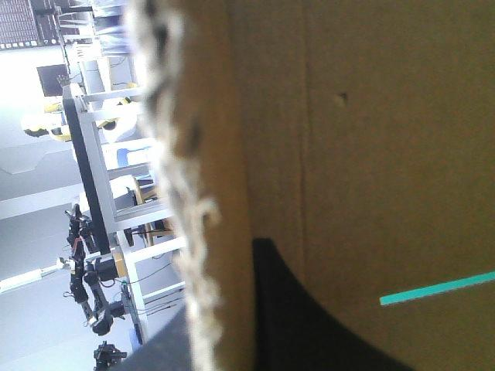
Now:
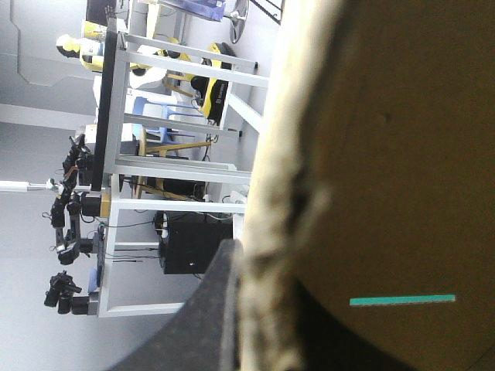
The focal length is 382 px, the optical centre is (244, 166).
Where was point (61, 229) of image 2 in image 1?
[86, 302]
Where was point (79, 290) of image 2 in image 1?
[124, 354]
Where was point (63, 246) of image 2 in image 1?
[94, 318]
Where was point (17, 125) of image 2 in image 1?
[14, 218]
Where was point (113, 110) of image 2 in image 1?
[95, 173]
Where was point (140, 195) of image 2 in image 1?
[152, 242]
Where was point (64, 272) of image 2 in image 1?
[104, 342]
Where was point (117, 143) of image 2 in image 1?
[110, 202]
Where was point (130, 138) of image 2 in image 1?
[124, 192]
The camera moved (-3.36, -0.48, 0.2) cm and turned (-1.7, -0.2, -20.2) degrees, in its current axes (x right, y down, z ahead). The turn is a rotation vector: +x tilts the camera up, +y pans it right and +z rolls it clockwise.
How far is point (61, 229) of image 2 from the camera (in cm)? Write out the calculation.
Match in image 1: (86, 302)
Lens distortion: small
Corrected for the turn = (86, 302) rotated by (1.7, 0.2, 20.2) degrees = (54, 228)
Parallax in x = 54 - 61 = -7 px, too small to triangulate
Depth ≈ 190.9 cm
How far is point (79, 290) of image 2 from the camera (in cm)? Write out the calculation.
Match in image 1: (124, 354)
Lens distortion: small
Corrected for the turn = (124, 354) rotated by (1.7, 0.2, 20.2) degrees = (72, 288)
Parallax in x = 72 - 79 = -7 px, too small to triangulate
Depth ≈ 209.0 cm
